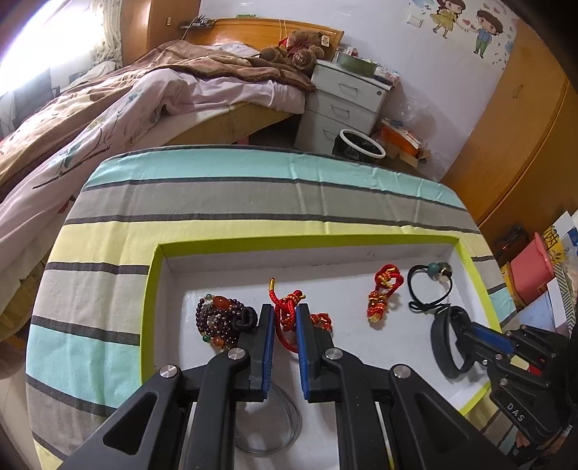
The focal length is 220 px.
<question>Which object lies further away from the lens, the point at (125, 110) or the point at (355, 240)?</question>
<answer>The point at (125, 110).</answer>
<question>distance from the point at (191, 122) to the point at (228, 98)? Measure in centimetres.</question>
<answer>19.6 cm.</answer>
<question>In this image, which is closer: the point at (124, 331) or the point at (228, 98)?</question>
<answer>The point at (124, 331).</answer>
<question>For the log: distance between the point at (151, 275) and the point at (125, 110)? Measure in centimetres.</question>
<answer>48.0 cm.</answer>
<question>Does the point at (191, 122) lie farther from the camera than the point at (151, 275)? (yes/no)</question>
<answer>Yes.</answer>
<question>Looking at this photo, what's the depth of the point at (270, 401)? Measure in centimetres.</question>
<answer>10.7 cm.</answer>
